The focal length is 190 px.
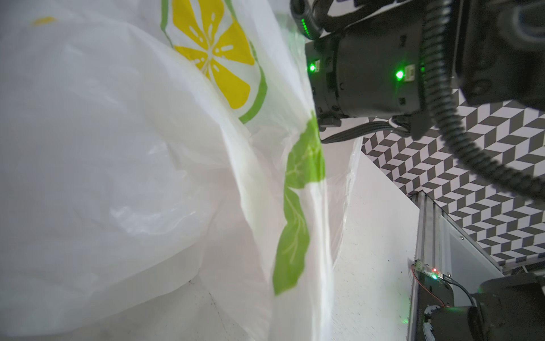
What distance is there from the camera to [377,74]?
0.102 meters

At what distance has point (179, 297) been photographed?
165 millimetres

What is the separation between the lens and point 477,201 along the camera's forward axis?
0.458 m

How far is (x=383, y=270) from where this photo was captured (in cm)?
30.6

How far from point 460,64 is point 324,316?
113 mm

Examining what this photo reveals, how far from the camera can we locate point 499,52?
0.244 feet

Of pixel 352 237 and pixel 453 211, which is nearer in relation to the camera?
pixel 352 237

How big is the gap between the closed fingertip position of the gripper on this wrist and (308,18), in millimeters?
132

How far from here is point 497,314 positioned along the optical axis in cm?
19.4

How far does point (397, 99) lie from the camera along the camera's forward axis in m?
0.102

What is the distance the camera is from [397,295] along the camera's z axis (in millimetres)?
295

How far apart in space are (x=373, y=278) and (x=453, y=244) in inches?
11.66

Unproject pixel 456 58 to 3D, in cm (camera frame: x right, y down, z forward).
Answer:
(7.2, -5.1, 8.3)

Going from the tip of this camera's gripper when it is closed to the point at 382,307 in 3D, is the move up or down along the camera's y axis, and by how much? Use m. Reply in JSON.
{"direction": "down", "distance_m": 0.112}

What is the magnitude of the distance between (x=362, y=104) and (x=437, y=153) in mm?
448

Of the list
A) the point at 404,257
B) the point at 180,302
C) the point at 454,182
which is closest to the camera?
the point at 180,302

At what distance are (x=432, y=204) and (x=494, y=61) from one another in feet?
1.676

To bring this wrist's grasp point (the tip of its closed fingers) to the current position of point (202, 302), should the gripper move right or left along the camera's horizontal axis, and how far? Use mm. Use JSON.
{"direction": "left", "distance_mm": 79}

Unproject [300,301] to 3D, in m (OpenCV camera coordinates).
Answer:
(0.003, 0.041, 0.071)

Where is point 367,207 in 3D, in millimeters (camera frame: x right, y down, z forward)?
(147, 41, 363)

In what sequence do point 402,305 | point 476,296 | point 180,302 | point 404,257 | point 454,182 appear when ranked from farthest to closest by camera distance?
point 454,182, point 404,257, point 402,305, point 476,296, point 180,302

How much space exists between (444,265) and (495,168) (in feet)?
1.366

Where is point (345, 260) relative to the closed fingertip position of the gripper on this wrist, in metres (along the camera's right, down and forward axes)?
(0.081, 0.053, 0.185)

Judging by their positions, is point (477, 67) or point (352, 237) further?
point (352, 237)

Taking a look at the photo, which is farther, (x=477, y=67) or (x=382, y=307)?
(x=382, y=307)

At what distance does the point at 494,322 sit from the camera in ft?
0.633

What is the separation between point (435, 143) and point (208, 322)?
52.7 centimetres
